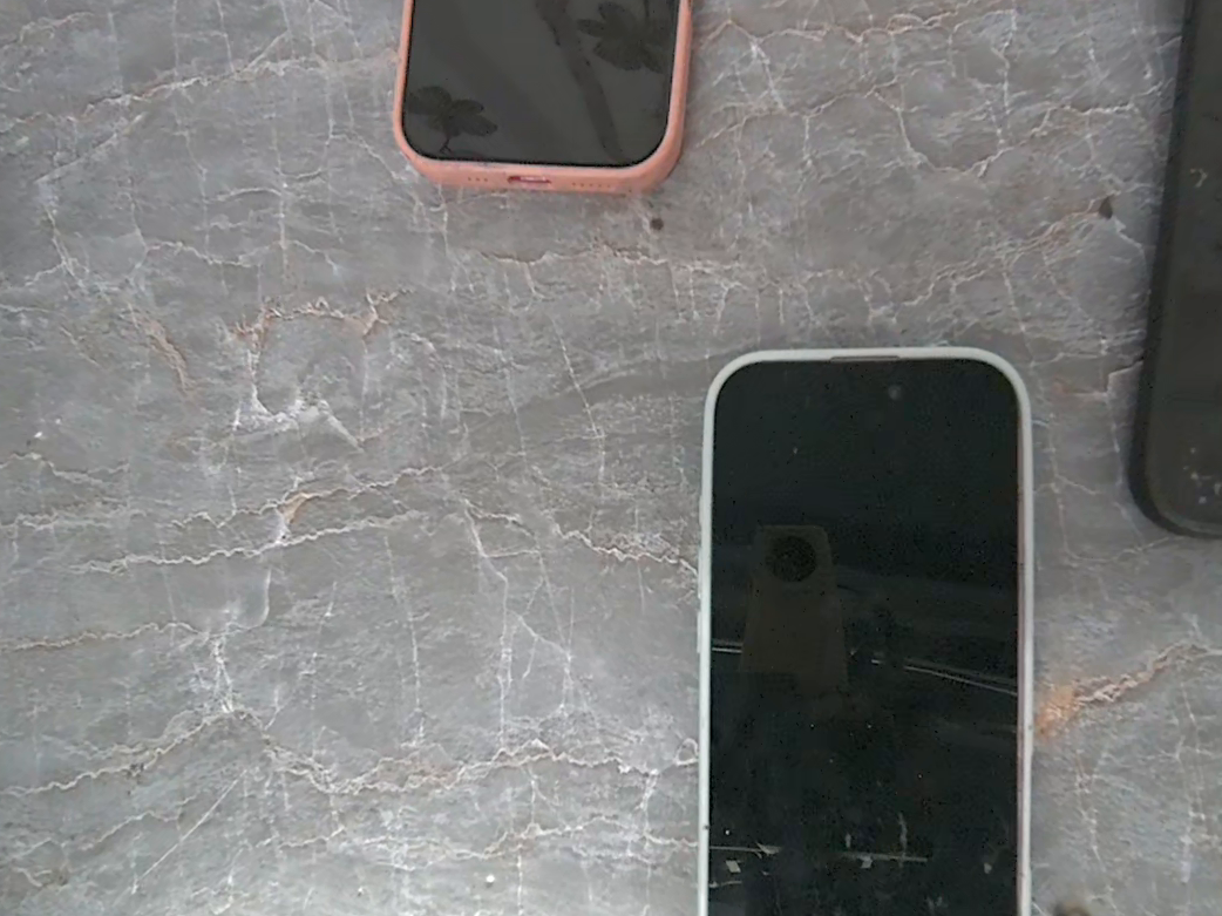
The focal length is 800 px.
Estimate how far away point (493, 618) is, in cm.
20.4
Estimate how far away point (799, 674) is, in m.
0.19
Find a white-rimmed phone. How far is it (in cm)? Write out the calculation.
Location: (866, 703)
Endpoints: (700, 704), (1027, 704)
Span in pixels = 1027 − 700 = 327 px
True span ≈ 7.4 cm
Distance = focal length × true span / span in pixels = 800 × 7.4 / 327 = 18.1 cm
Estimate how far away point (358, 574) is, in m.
0.21
